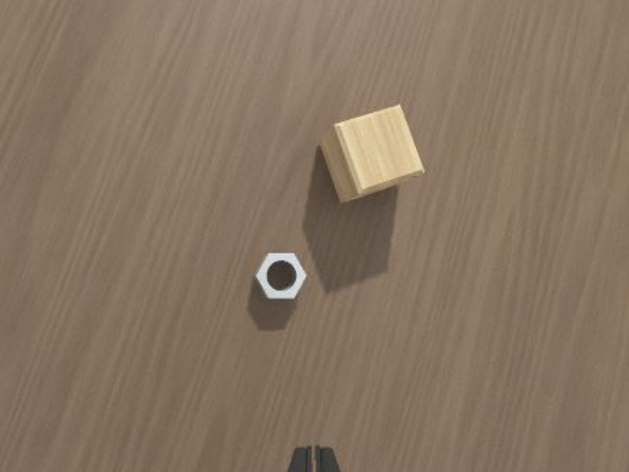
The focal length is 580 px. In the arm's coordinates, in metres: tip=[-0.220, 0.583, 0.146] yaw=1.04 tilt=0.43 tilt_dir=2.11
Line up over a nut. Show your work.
Nut: pixel (295, 269)
Where the gripper would land: (273, 407)
Offset right in the image ≈ 0.007 m
Offset up in the image ≈ 0.040 m
Image right, in the arm's axes = (cos(yaw), sin(yaw)) = (cos(1.04), sin(1.04)) = (0.506, 0.862)
Image up, in the arm's axes = (-sin(yaw), cos(yaw)) = (-0.862, 0.506)
Move = offset right · image right + offset up · image up = 0.007 · (0.506, 0.862) + 0.040 · (-0.862, 0.506) = (-0.031, 0.026) m
New position = tip + move = (-0.220, 0.583) + (-0.031, 0.026) = (-0.251, 0.609) m
Length of the move = √((-0.031)² + 0.026²) = 0.040 m
Lined up before the move (within 0.02 m)? 0.040 ≥ 0.02, so no
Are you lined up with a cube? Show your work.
Cube: pixel (370, 153)
Where the gripper would land: (273, 407)
Offset right in the image ≈ 0.025 m
Offset up in the image ≈ 0.072 m
Image right, in the arm's axes = (cos(yaw), sin(yaw)) = (cos(1.04), sin(1.04)) = (0.506, 0.862)
Image up, in the arm's axes = (-sin(yaw), cos(yaw)) = (-0.862, 0.506)
Move = offset right · image right + offset up · image up = 0.025 · (0.506, 0.862) + 0.072 · (-0.862, 0.506) = (-0.049, 0.058) m
New position = tip + move = (-0.220, 0.583) + (-0.049, 0.058) = (-0.269, 0.641) m
Length of the move = √((-0.049)² + 0.058²) = 0.076 m
Lined up (within 0.02 m)? 0.076 ≥ 0.02, so no
